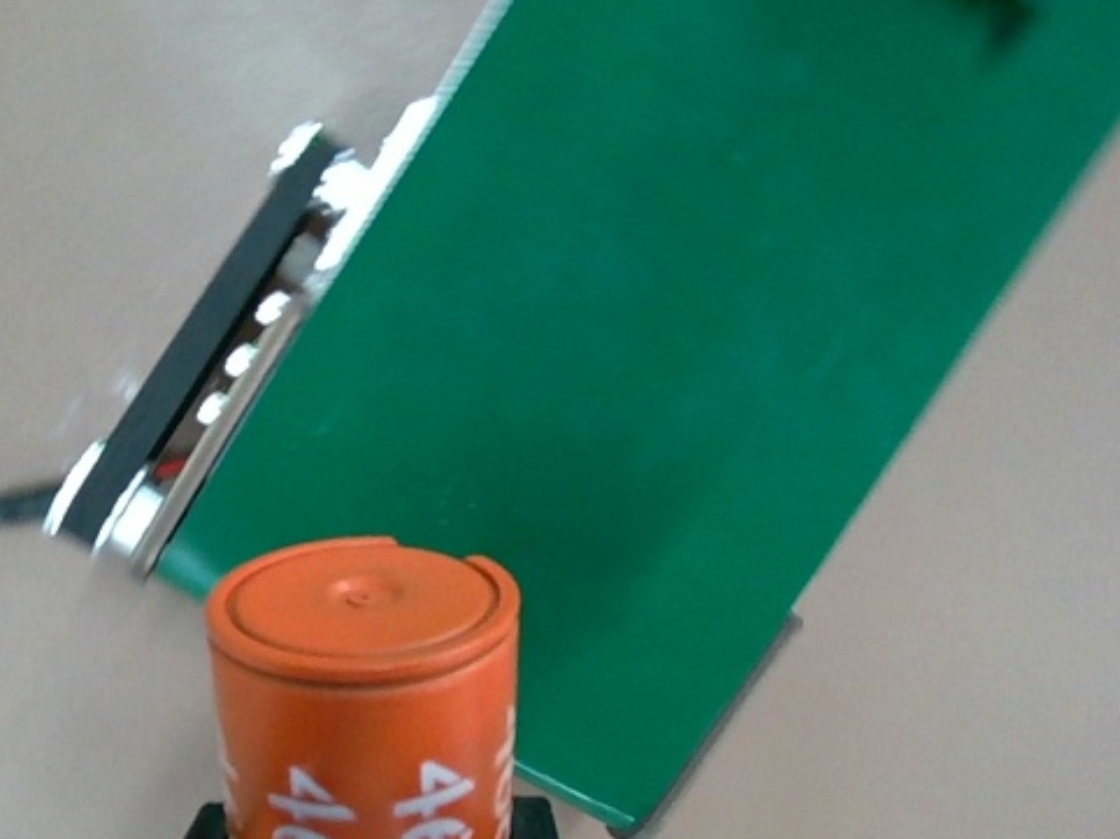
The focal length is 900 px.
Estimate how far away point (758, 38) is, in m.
0.213
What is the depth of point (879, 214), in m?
0.224
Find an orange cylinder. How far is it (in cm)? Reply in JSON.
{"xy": [365, 654], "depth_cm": 11.7}
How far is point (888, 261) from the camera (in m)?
0.226
